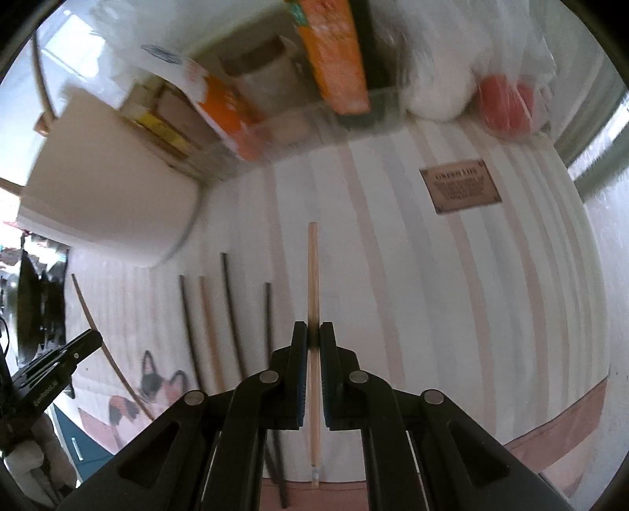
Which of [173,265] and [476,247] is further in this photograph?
[173,265]

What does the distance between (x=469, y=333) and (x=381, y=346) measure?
8.0 cm

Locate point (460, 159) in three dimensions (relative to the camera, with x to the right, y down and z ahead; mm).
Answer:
(155, -115, 204)

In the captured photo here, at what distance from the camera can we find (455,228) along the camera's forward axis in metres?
0.20

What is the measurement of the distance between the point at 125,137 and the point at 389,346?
1.081ft

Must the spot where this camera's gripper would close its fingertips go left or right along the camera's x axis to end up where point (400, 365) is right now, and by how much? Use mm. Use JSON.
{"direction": "right", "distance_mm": 72}

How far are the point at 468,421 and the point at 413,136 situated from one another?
0.26m

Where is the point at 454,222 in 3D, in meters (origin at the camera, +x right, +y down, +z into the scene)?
(0.131, -0.043, 0.197)

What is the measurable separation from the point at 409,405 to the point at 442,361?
141mm

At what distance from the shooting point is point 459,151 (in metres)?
0.21

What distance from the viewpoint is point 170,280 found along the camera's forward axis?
27.2cm

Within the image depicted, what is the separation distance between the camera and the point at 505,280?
17.3 cm

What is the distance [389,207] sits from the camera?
0.22 meters

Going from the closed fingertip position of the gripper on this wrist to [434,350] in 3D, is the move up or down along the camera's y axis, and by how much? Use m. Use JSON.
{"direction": "down", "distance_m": 0.033}

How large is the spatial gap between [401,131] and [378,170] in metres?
0.06

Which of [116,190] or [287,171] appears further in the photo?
[287,171]

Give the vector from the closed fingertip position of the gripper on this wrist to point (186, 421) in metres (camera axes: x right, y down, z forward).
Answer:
(-0.038, 0.007, -0.077)

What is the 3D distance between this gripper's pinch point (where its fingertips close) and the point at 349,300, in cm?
8.7

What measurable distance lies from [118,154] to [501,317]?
395 mm

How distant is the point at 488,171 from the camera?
0.635ft

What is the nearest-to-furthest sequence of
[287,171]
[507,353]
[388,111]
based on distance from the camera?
[507,353], [388,111], [287,171]

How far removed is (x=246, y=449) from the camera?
0.05 metres

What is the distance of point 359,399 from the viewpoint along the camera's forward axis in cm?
7.0

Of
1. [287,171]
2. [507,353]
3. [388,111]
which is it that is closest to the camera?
[507,353]

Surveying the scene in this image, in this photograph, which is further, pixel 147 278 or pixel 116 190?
pixel 147 278

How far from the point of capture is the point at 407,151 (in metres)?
0.22

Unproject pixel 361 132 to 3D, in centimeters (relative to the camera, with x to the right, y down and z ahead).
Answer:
(5.1, -14.6, 22.9)
